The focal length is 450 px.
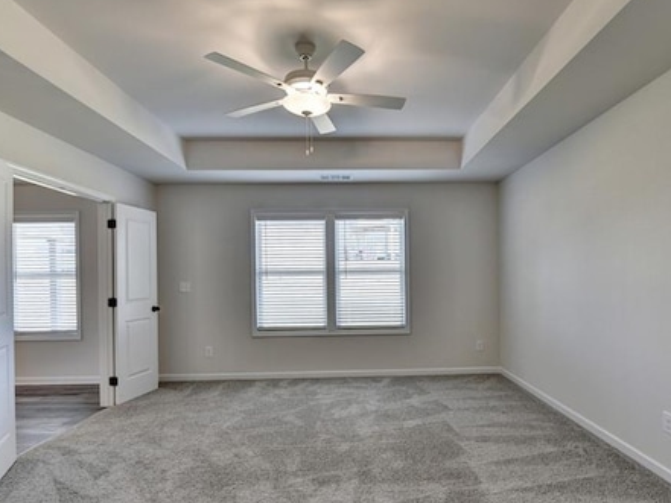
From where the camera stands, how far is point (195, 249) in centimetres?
564

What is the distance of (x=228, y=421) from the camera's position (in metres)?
3.94

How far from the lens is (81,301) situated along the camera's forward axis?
5824 mm

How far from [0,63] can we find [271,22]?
143 centimetres

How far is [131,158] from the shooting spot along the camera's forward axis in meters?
4.49

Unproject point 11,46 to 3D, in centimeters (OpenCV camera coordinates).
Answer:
(-164, -104, 248)

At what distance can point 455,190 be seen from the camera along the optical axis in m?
5.59

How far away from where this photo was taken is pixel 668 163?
2.52 metres

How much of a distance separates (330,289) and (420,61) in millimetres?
3113

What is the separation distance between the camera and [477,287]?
18.1 feet

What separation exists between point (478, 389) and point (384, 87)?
10.6 ft

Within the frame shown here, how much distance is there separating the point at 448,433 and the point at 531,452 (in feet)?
2.14

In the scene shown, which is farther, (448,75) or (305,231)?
(305,231)

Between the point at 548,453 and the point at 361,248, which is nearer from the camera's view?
the point at 548,453

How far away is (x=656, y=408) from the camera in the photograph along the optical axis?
257cm

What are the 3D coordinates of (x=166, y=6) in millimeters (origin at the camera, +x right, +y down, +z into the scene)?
(-873, -1276, 2509)

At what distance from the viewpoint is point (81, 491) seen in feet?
8.91

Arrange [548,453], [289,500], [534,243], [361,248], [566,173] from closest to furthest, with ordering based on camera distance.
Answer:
[289,500]
[548,453]
[566,173]
[534,243]
[361,248]

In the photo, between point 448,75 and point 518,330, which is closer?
point 448,75

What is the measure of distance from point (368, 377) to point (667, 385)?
336 cm

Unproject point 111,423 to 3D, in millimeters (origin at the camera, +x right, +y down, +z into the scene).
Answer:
(-1965, 1531, 4031)

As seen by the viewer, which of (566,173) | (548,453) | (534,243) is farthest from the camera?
(534,243)

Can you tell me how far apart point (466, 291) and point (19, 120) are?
4643 millimetres
